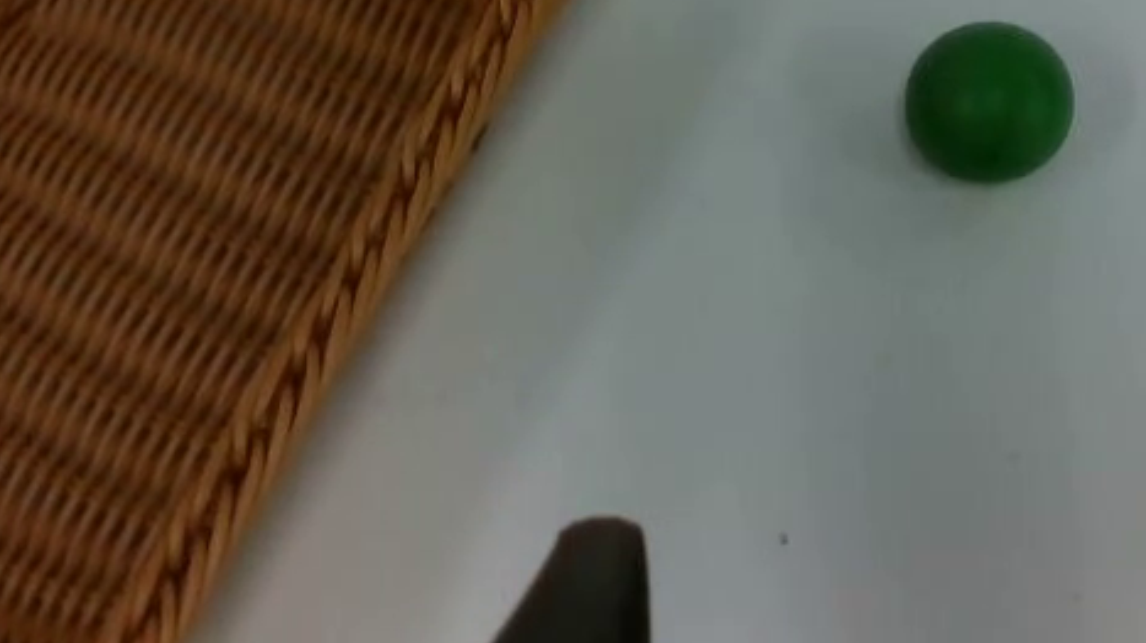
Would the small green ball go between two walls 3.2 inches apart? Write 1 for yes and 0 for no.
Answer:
1
